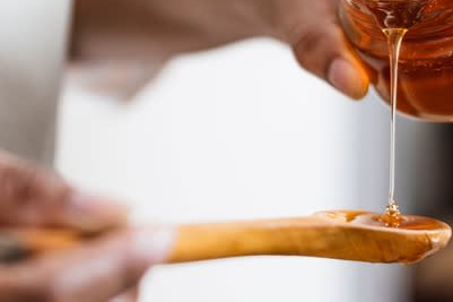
What depth does the camera see the wooden spoon at? 16.9 in
What is the distance between the camera and the honey drip? 19.4 in
Roughly how far is the wooden spoon near (279, 238) from point (337, 33) in the actual scene? 4.4 in
